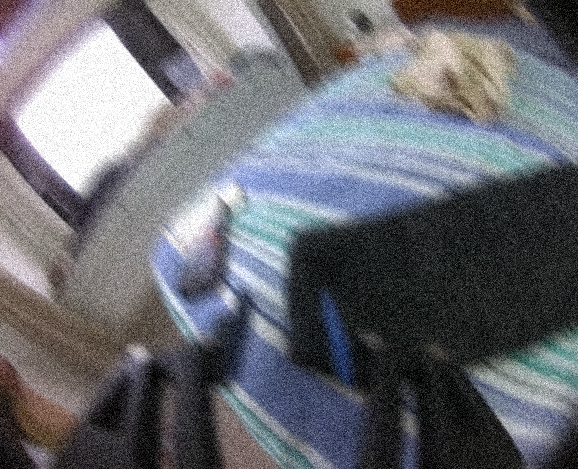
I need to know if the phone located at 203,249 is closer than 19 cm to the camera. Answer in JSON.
{"result": false}

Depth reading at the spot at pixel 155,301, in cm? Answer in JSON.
{"result_cm": 129.2}

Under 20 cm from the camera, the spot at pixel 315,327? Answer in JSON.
{"result": true}

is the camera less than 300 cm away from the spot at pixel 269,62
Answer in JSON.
{"result": true}

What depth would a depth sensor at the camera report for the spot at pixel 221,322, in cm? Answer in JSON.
{"result_cm": 9.0}

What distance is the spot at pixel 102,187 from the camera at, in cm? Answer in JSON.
{"result_cm": 110.8}

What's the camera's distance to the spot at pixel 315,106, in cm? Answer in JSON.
{"result_cm": 42.7}

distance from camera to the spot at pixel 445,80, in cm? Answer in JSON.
{"result_cm": 24.9}

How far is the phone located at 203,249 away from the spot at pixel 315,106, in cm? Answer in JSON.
{"result_cm": 37.2}

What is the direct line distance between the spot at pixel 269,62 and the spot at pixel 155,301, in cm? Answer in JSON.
{"result_cm": 195.6}

